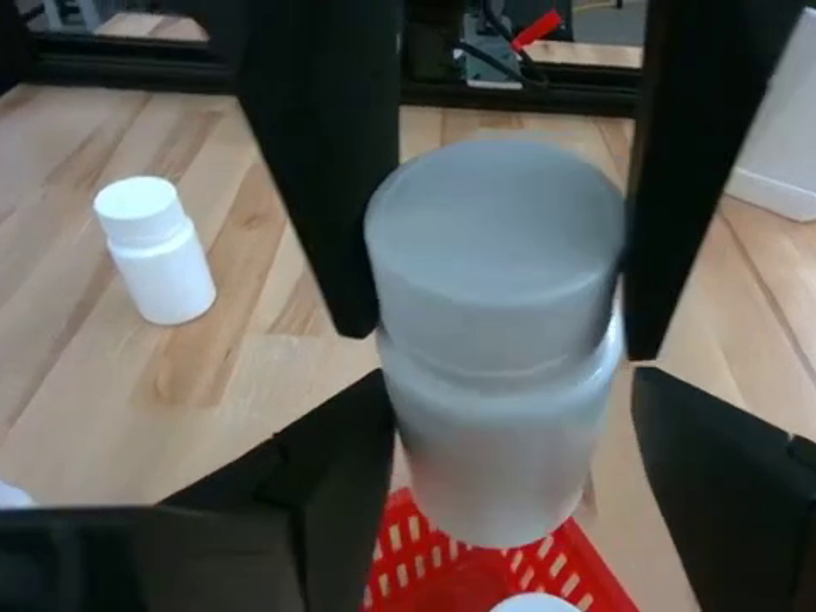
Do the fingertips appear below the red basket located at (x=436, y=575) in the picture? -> No.
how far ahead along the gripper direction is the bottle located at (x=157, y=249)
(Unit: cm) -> 16.2 cm ahead.
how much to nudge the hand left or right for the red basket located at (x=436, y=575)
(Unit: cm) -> Just about 2.6 cm to the left.
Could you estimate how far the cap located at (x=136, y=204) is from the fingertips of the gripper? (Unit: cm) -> I estimate 23.6 cm.
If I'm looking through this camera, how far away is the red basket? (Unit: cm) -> 20.8 cm.
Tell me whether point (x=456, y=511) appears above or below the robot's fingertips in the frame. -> Point (x=456, y=511) appears below the robot's fingertips in the frame.
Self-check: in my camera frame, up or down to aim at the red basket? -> Go down to aim at the red basket.
